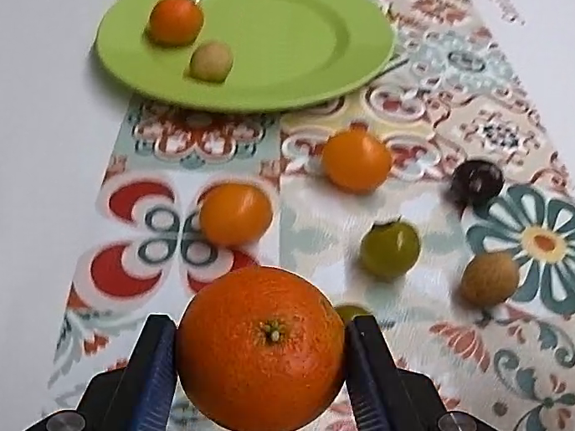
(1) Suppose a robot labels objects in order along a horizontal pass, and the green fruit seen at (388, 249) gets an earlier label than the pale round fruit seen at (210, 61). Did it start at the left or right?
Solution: right
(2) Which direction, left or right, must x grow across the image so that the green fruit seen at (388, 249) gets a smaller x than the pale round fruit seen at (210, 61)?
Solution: left
